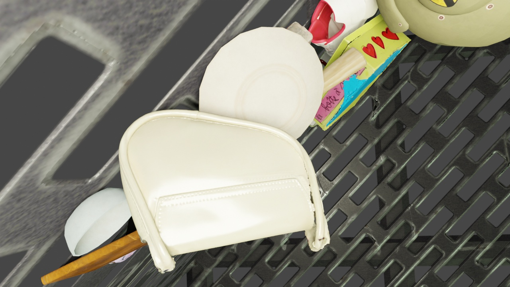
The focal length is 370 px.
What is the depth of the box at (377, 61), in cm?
70.4
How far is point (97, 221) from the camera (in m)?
0.467
